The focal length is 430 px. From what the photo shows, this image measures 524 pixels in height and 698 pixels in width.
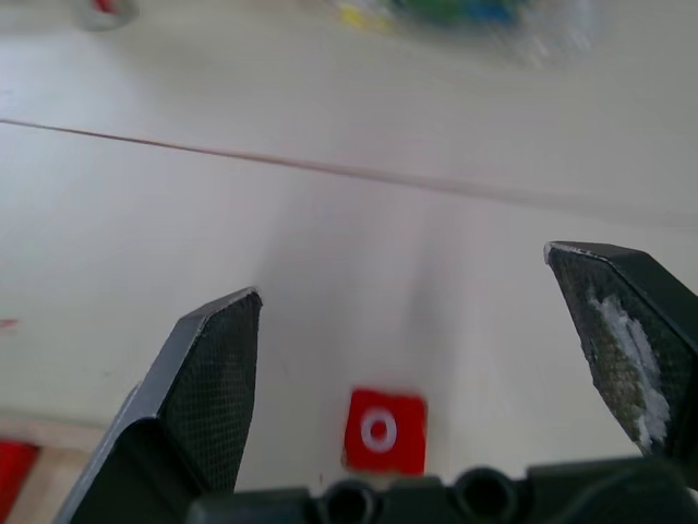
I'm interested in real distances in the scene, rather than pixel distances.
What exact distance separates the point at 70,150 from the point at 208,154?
0.243ft

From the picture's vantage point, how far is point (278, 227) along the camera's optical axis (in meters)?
0.210

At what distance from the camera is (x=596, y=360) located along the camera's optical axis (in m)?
0.082

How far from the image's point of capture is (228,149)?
0.769 feet

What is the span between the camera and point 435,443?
0.504 feet

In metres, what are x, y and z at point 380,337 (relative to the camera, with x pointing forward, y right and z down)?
(0.179, 0.015, 0.031)

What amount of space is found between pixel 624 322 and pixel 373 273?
13.1cm

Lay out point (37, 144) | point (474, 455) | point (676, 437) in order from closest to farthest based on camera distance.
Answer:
point (676, 437), point (474, 455), point (37, 144)

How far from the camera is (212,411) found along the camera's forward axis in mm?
73

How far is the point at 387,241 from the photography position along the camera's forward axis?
0.208 m

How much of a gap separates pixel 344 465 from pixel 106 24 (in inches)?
12.51

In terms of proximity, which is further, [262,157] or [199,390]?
[262,157]

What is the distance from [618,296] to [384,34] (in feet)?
0.898

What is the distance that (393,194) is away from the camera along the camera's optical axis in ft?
0.734

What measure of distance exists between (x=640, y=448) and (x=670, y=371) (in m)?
0.016

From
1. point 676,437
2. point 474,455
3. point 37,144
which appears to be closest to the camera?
point 676,437

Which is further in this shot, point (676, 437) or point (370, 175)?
point (370, 175)

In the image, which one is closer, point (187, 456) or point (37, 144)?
point (187, 456)

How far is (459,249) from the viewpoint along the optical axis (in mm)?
205

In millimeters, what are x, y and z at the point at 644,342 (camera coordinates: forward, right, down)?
(67, 47, 13)

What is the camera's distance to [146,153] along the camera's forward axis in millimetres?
229

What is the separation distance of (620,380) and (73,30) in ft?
1.174

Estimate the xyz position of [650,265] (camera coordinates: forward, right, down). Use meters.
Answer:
(0.073, 0.053, 0.001)
